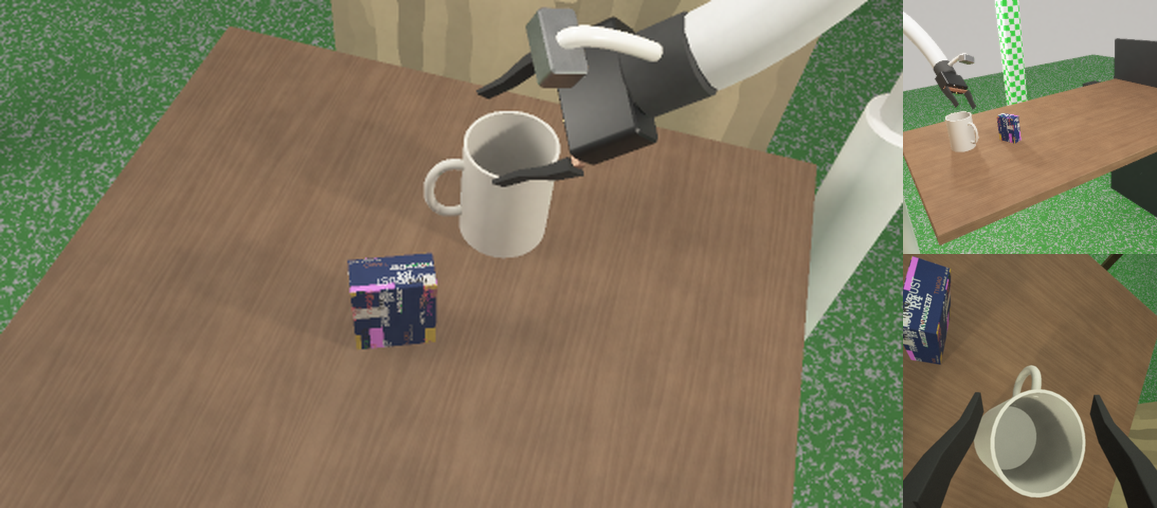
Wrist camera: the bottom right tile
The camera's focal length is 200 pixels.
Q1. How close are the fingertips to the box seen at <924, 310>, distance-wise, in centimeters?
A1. 13.1

